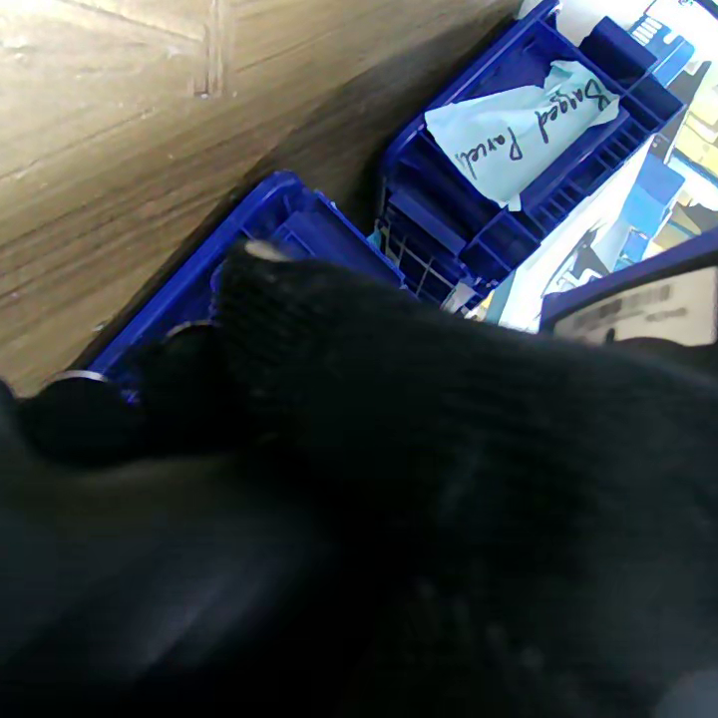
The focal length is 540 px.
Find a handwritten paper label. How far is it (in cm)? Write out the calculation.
Pixel: (519, 130)
Endpoints: (460, 172), (577, 62)
Size in the image = sqrt((577 - 460)^2 + (172 - 62)^2) = 161 px
Physical size: about 12.6 cm
Distance from the camera = focal length * physical size / size in the image = 540 * 12.6 / 161 = 42.3 cm
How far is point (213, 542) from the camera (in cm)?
6.7
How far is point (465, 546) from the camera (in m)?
0.066
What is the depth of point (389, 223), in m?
0.436
